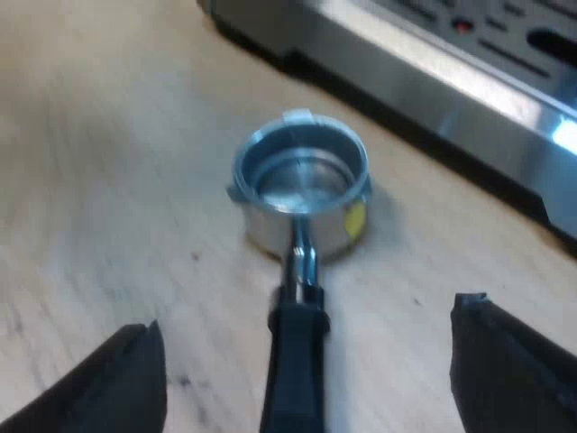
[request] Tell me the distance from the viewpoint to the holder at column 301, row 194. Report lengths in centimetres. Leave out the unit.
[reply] 25.6
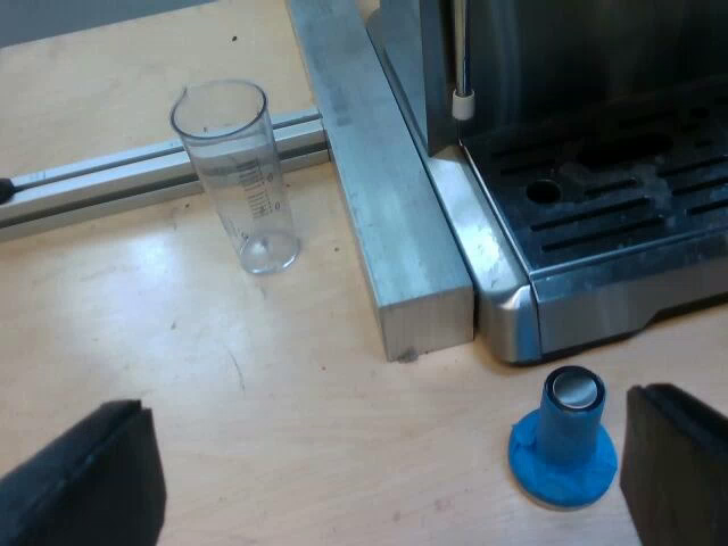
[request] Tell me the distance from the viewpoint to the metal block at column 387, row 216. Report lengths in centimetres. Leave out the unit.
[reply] 39.6
